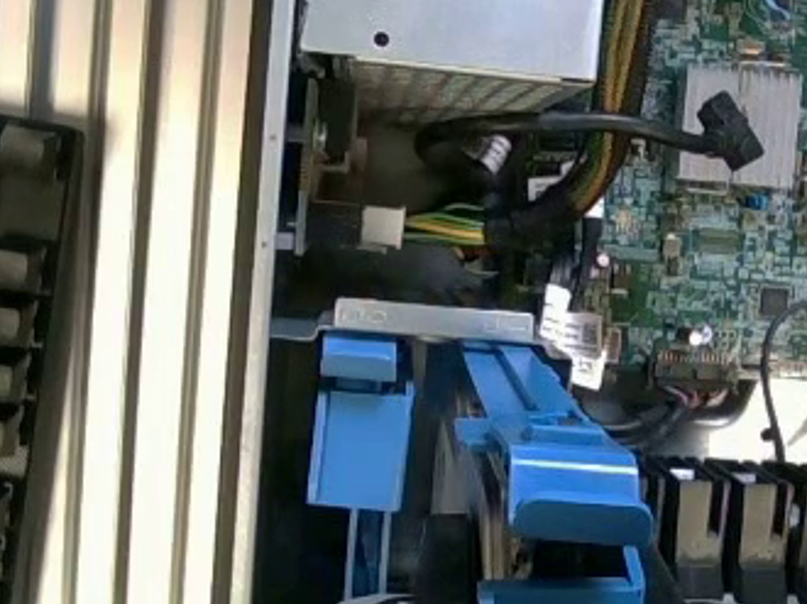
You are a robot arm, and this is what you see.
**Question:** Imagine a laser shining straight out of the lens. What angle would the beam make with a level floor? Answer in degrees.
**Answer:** 85

